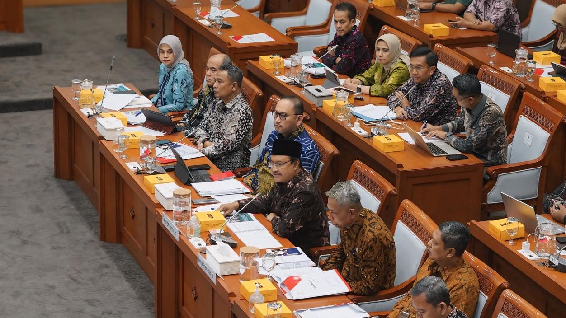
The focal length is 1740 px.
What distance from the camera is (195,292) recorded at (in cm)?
923

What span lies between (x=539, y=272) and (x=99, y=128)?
4012 millimetres

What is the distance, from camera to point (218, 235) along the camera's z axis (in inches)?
348

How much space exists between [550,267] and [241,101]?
363 centimetres

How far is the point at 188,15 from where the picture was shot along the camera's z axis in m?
15.8

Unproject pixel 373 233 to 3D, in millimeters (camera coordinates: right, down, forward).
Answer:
(433, 357, 8367)

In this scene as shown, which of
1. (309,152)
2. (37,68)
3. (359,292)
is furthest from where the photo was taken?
(37,68)

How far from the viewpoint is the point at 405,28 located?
14.7m

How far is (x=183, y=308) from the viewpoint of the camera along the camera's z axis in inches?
380

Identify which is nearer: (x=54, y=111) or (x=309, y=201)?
(x=309, y=201)

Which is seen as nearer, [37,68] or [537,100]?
[537,100]

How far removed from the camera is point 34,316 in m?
9.87

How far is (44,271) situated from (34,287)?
0.37m

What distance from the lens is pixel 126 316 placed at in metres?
9.93

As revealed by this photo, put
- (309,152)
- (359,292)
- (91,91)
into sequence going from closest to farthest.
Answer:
(359,292)
(309,152)
(91,91)

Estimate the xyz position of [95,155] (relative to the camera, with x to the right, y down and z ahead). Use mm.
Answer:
(-1309, -27, 12148)

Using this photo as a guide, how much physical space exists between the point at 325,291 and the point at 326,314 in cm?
34

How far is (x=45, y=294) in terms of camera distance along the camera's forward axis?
1029 centimetres

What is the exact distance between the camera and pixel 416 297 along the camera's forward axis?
712 cm

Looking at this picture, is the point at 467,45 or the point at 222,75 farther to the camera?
the point at 467,45

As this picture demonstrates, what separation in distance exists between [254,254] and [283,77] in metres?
5.31

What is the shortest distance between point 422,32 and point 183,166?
448 centimetres

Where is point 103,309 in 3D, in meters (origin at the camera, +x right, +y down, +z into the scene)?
(-1.03, 0.87, 10.05)
